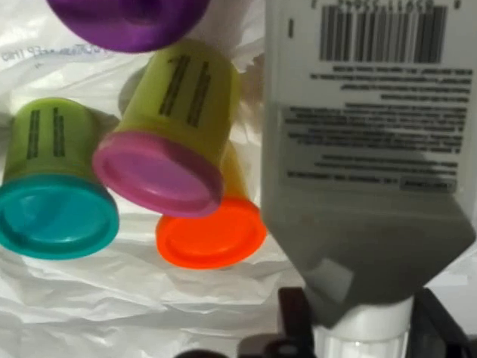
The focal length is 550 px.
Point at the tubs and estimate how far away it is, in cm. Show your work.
Position in the image: (54, 217)
Edge pixels: (52, 98), (52, 259)
Apparent size = 259 − 98 = 161 px
True size ≈ 6.8 cm
Distance from the camera = focal length × true size ÷ apparent size = 550 × 6.8 ÷ 161 = 23.2 cm
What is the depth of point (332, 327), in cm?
14.9
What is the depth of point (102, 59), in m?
0.22
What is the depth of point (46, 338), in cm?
29.6
